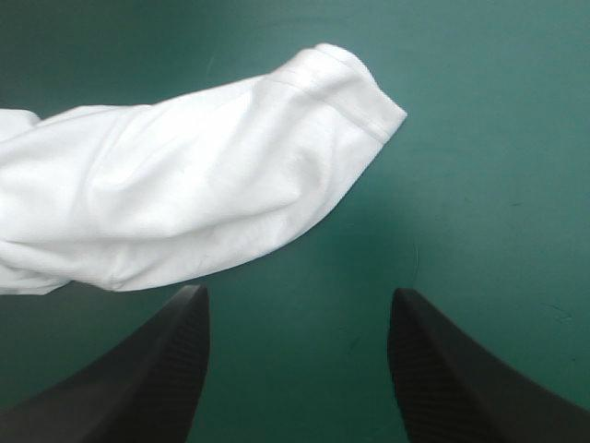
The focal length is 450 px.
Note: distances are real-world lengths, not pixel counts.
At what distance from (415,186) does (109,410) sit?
0.209 metres

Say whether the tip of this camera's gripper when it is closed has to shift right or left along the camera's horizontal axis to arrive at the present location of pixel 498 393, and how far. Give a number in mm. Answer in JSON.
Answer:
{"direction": "right", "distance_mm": 31}

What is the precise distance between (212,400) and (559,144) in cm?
23.8

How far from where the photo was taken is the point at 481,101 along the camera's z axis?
245 mm

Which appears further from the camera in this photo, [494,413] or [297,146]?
[297,146]

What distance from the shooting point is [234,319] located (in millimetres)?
266

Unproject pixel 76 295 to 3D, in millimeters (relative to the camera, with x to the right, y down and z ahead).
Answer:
(-133, 59, 280)

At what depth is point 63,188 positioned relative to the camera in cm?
23.0

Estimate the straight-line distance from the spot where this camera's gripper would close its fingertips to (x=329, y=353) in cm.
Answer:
14.8

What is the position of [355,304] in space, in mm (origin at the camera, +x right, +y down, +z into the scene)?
(34, 59, 255)

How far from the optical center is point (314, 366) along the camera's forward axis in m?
0.260

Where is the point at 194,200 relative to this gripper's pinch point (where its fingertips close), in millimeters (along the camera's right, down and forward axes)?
(-52, -32, 109)

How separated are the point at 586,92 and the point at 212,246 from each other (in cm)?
21.3

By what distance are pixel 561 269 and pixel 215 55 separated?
22.2cm

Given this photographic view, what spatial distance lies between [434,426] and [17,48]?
0.309 meters

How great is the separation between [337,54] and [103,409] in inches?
7.96

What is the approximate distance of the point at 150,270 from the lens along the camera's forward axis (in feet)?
0.840

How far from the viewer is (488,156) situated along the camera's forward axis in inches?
9.62

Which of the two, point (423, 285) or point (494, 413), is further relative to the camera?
point (423, 285)

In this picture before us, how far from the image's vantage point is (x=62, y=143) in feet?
0.779

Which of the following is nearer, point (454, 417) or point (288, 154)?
point (454, 417)

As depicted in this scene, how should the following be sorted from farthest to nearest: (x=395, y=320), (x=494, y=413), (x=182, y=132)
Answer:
(x=182, y=132)
(x=395, y=320)
(x=494, y=413)

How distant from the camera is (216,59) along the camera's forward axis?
0.266 m

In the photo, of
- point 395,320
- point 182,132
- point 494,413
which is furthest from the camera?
point 182,132

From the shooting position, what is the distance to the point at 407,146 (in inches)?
9.85

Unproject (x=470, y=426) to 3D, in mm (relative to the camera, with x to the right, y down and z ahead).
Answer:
(27, 35, 71)

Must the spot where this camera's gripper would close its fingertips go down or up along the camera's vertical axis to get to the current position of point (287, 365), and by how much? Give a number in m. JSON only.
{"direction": "down", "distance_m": 0.063}
